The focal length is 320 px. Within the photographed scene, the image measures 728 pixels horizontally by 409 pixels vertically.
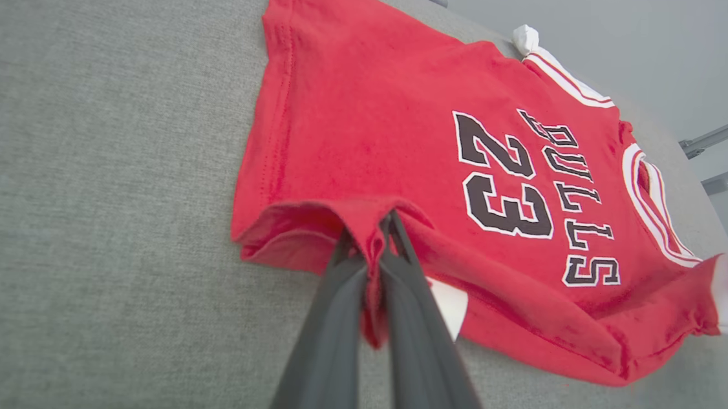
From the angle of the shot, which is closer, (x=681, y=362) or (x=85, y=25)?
(x=85, y=25)

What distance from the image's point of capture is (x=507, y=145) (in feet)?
0.834

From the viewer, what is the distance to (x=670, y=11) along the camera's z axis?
56.7cm

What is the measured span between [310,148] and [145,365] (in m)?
0.122

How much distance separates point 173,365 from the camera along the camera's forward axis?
13.0 cm

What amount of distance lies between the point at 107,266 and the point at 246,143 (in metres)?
0.081

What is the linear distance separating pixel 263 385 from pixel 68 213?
108mm

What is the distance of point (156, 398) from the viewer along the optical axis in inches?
4.91

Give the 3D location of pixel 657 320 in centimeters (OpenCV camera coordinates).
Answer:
(19.5, 7.8, 19.6)

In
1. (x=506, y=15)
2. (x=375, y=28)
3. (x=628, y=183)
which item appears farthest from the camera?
(x=506, y=15)

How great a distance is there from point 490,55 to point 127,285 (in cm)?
31.7

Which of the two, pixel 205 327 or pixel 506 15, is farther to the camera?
pixel 506 15

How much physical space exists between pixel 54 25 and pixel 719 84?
4.020 feet

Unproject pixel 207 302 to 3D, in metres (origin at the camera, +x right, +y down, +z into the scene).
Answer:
(-0.067, 0.042, 0.140)

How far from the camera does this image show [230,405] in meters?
0.133

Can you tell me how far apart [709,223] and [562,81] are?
0.287 m

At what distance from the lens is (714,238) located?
360 millimetres

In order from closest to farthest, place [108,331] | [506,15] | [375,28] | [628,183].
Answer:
[108,331] → [375,28] → [628,183] → [506,15]

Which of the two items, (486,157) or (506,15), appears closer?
(486,157)

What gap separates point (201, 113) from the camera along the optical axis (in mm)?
168

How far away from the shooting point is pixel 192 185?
15.3cm

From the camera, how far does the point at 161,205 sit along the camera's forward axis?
0.479ft

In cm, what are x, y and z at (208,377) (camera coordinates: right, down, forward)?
(-6.3, 7.1, 13.3)
